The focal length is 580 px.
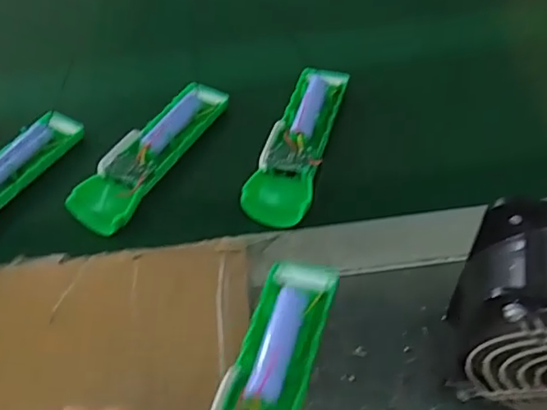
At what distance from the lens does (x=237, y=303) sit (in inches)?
15.62

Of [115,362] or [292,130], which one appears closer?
[115,362]

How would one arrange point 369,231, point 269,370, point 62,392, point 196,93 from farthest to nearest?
point 196,93
point 369,231
point 62,392
point 269,370

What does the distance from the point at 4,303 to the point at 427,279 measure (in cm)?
29.3

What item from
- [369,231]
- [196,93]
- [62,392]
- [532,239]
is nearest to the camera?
[532,239]

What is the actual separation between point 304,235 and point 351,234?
0.034m

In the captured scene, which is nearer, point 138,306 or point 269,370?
point 269,370

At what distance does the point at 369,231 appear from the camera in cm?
41.4

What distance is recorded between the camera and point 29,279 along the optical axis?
0.418m

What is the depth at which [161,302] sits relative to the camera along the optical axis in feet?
1.320

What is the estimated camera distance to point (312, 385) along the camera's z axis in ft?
1.221

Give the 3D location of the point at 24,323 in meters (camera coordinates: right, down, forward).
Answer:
(-0.170, 0.081, 0.398)

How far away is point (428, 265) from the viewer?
398mm

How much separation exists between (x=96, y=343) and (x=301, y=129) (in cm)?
21.2

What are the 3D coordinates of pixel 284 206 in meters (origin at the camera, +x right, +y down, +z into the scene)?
(0.008, 0.001, 0.431)

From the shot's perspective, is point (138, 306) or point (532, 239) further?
point (138, 306)

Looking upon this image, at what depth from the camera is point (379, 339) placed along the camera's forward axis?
383 millimetres

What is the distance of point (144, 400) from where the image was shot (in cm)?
36.9

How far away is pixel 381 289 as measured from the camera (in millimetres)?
399

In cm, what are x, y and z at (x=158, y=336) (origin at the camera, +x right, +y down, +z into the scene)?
(-7.7, 8.8, 39.0)

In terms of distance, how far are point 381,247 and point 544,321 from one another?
6.51 inches

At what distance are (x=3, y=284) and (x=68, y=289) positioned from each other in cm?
4.9

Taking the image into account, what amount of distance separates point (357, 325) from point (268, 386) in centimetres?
10.1
